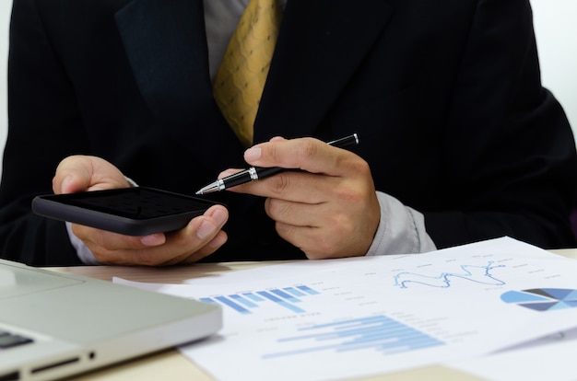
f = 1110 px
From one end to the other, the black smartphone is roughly 136 mm.
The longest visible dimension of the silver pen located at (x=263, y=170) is 134 mm.
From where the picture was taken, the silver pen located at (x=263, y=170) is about 875 mm away.
